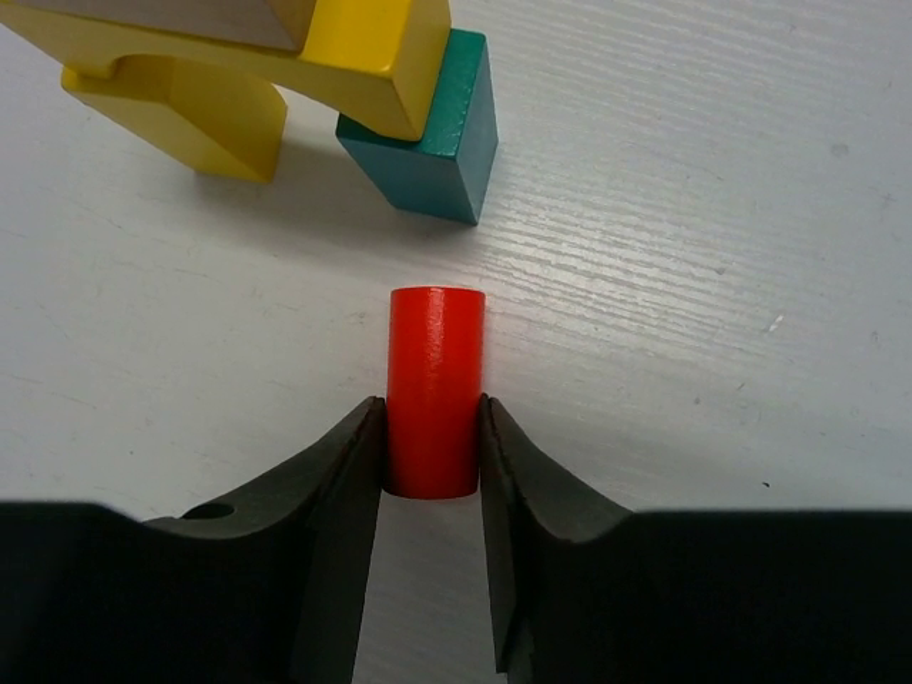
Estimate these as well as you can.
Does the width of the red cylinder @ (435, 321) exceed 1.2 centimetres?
yes
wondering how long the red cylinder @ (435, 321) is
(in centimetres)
about 5.1 centimetres
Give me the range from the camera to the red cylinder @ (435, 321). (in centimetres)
about 13.6 centimetres
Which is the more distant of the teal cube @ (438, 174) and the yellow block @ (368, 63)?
the teal cube
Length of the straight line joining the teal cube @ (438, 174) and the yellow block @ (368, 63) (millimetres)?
about 38 millimetres
